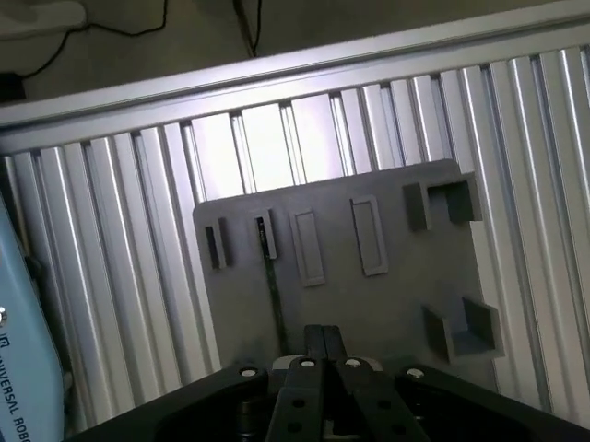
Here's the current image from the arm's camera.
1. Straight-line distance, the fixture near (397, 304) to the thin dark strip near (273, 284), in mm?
96
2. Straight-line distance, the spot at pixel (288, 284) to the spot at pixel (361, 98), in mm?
156
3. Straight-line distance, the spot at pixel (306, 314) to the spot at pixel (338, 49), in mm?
207
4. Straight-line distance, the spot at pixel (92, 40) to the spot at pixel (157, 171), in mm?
1132
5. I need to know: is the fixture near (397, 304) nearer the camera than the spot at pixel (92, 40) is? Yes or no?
yes
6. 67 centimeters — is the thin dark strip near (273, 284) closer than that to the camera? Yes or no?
yes
